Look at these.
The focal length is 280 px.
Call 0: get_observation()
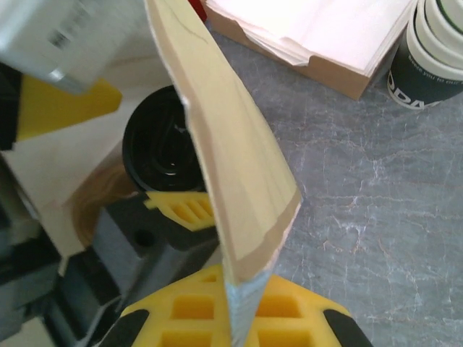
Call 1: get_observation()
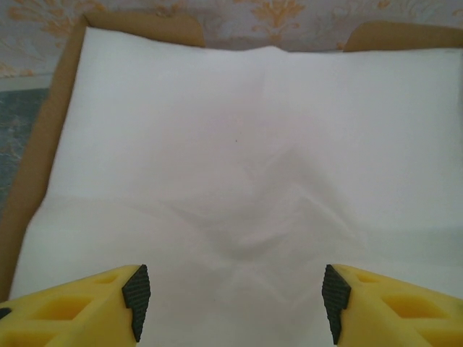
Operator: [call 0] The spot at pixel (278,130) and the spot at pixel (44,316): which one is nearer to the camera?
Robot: The spot at pixel (44,316) is nearer the lens.
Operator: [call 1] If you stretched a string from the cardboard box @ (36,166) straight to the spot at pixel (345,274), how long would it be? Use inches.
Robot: Approximately 5.4 inches.
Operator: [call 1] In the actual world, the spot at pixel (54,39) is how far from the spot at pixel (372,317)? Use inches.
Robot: Close to 9.5 inches.
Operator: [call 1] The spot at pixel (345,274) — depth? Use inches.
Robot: Its depth is about 3.2 inches.
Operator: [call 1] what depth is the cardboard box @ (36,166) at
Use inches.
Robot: Close to 5.1 inches.
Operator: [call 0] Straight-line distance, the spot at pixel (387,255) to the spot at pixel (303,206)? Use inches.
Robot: Looks like 3.9 inches.
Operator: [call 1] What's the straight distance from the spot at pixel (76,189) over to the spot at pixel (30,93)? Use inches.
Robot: 4.7 inches or so.
